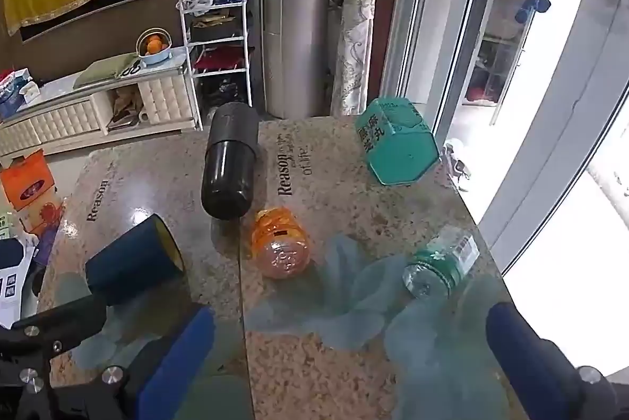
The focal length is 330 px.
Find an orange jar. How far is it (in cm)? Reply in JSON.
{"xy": [278, 241], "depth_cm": 32.7}
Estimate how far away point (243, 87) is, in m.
1.635
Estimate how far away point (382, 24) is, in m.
1.415
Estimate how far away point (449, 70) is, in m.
1.023
